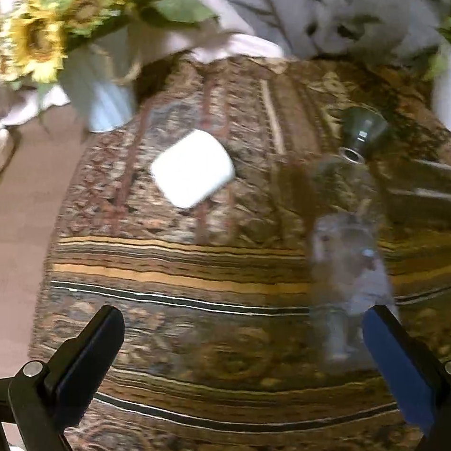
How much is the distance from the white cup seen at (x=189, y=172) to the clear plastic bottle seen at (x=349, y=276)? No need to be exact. 0.18m
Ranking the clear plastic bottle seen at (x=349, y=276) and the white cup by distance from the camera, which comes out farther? The white cup
